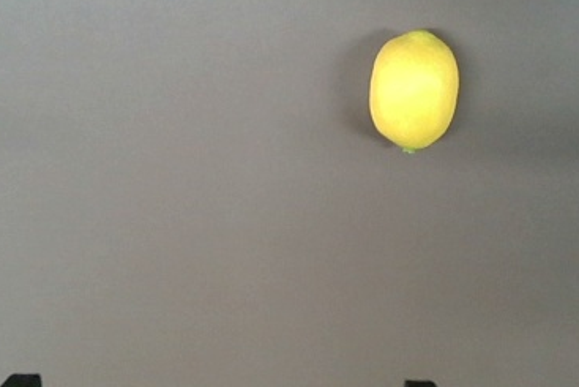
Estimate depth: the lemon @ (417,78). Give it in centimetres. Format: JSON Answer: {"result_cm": 42.0}
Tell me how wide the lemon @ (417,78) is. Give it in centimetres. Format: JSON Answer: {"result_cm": 6.2}
